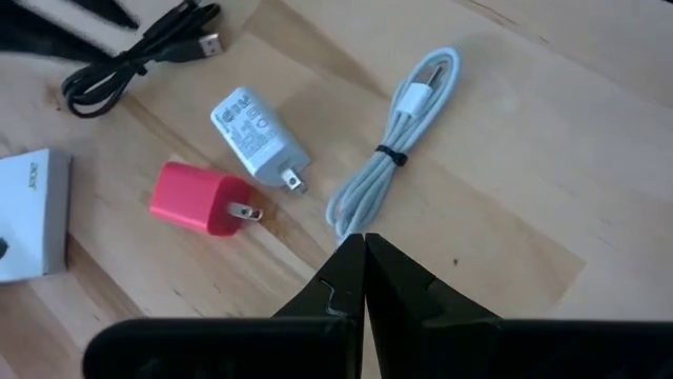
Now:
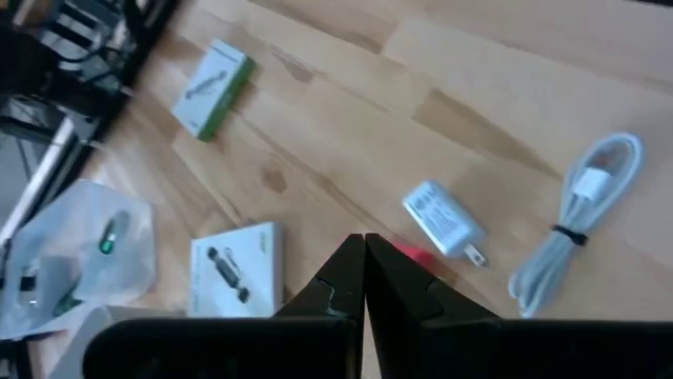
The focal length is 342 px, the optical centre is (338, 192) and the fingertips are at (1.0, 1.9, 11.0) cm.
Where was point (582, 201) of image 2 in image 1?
[404, 118]
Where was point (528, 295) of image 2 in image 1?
[345, 221]
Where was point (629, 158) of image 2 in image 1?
[448, 71]
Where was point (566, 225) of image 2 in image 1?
[388, 144]
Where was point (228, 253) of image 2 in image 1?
out of view
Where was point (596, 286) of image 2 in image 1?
[412, 209]
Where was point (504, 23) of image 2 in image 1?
out of view
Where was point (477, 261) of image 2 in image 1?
[293, 185]
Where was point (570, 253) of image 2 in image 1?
[390, 174]
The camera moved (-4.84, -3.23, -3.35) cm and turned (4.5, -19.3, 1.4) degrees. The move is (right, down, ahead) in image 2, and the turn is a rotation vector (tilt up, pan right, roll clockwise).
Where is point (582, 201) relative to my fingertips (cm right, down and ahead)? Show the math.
In image 1: (404, 118)
Lens distortion: small
Without the rotation = (404, 118) rotated by (-4.5, 19.3, -1.4) degrees = (533, 135)
Shift in y = 135 - 201 = -66 px
Pixels from centre = 135 - 192 = -57 px
Depth = (focal length * move down - pixels from centre * move ahead) / shift = (342 * (-3.23) - (-57) * (-3.35)) / (-66) = (-1104.66 - 190.95) / (-66) = -1295.61 / (-66) = 19.6 cm
Right of the camera ≈ 14.2 cm
Down from the camera ≈ 0.5 cm
From the fingertips = (right, down, depth) - fingertips = (14.2, 0.5, 19.6) - (1.0, 1.9, 11.0) = (13.2, -1.4, 8.6) cm
Is that point where the fingertips would close? no
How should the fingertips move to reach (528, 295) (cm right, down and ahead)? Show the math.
In image 1: (345, 221)
Lens distortion: small
Without the rotation = (345, 221) rotated by (-4.5, 19.3, -1.4) degrees = (468, 250)
Shift in x = 468 - 528 = -60 px
Pixels from centre = 468 - 338 = 130 px
Depth = (focal length * move right - pixels from centre * move ahead) / shift = (342 * (-4.84) - 130 * (-3.35)) / (-60) = (-1655.28 - (-435.5)) / (-60) = -1219.78 / (-60) = 20.3 cm
Right of the camera = (x - centre x) * depth / focal length = (528 - 338) * 20.3 / 342 = 11.3 cm
Down from the camera = (y - centre y) * depth / focal length = (295 - 192) * 20.3 / 342 = 6.1 cm
From the fingertips = (right, down, depth) - fingertips = (11.3, 6.1, 20.3) - (1.0, 1.9, 11.0) = (10.3, 4.2, 9.3) cm
Is that point where the fingertips would close? no
